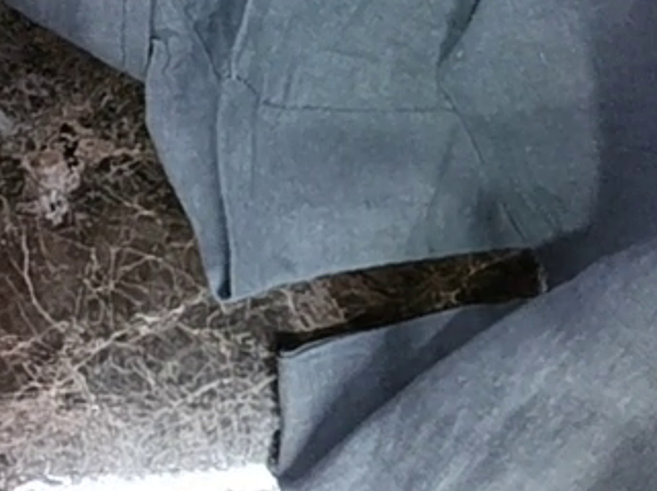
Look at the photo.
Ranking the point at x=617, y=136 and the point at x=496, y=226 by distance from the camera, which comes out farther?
The point at x=496, y=226
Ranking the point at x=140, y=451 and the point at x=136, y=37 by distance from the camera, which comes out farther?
The point at x=140, y=451
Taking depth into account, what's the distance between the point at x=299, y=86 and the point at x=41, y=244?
8.4 centimetres
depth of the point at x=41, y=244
18.3 centimetres
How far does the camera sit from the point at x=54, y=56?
17.7 centimetres
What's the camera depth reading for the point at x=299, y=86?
19.0 centimetres
